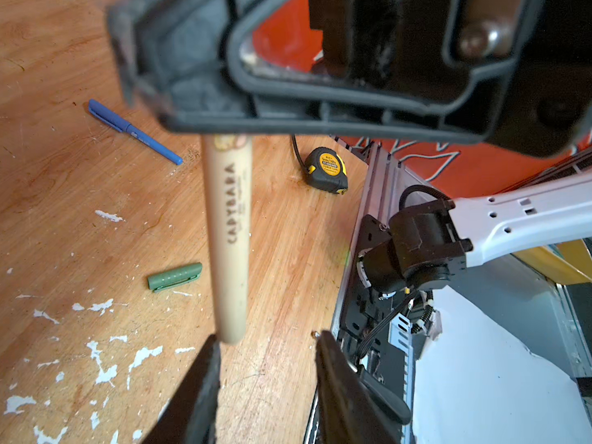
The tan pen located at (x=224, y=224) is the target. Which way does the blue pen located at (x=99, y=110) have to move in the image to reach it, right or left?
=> Right
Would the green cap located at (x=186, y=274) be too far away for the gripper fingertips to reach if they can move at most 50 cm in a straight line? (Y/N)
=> N
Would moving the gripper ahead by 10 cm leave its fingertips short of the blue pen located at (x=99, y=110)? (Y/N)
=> Y
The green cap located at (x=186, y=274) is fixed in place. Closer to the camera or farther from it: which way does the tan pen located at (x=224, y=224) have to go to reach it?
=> Farther
